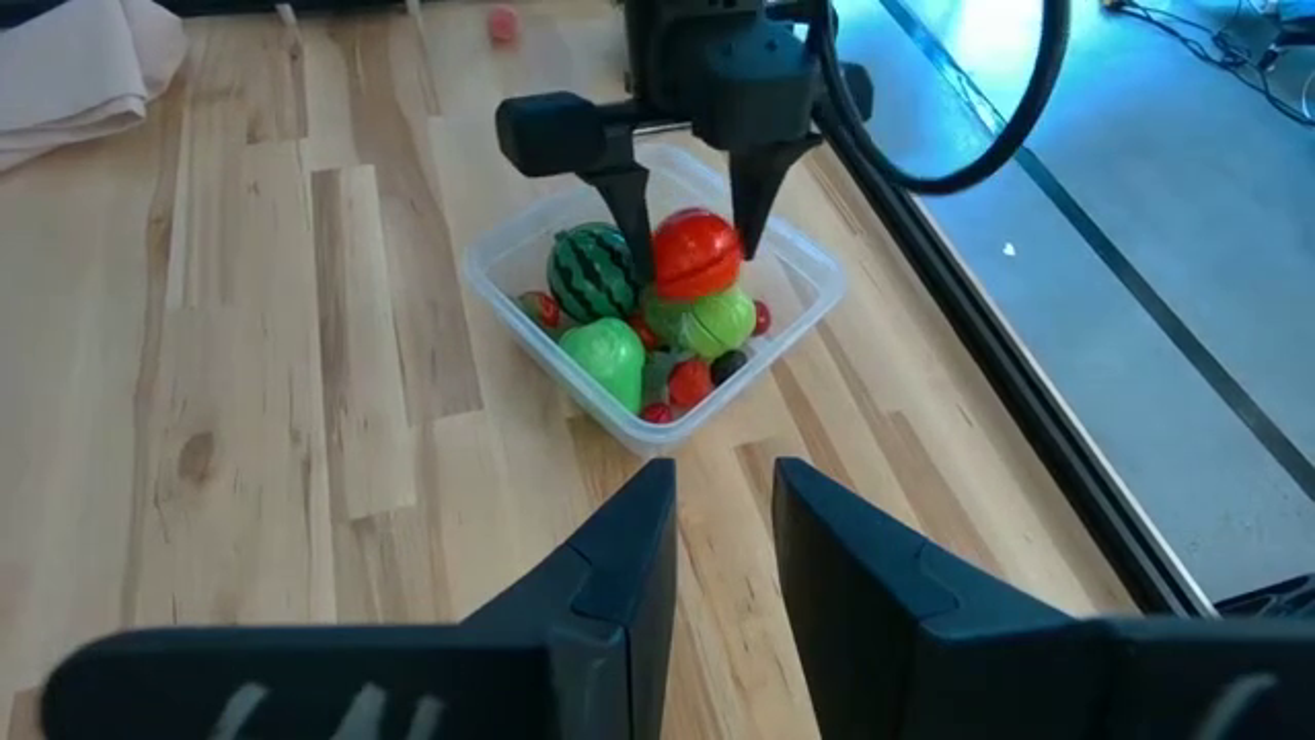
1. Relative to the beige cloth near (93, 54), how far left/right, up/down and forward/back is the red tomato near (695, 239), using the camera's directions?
right 16.6 inches; down 5.9 inches; back 3.7 inches
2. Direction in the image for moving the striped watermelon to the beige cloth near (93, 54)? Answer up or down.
up
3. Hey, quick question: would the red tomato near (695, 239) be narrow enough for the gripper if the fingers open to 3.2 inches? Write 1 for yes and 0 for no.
1
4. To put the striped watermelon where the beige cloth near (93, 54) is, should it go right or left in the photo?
left
